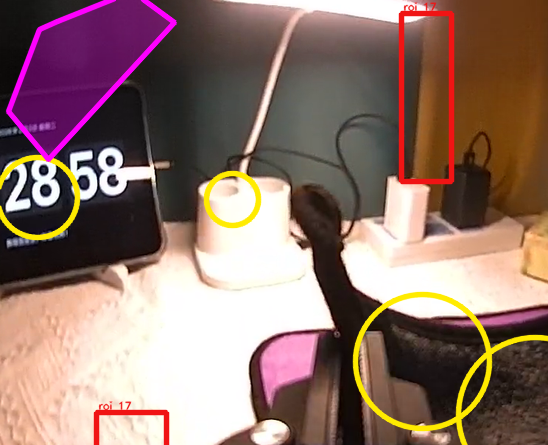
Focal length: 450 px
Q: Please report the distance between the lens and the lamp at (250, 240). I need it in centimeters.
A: 43.4 cm.
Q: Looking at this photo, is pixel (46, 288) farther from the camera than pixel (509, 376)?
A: Yes.
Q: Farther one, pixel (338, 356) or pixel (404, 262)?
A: Pixel (404, 262).
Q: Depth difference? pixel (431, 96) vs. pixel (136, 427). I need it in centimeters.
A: 24.0 cm.
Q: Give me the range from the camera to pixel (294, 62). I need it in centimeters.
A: 43.5 cm.
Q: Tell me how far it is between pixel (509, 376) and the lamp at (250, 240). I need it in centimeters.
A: 31.8 cm.
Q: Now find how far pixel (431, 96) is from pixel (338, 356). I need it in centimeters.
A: 45.0 cm.
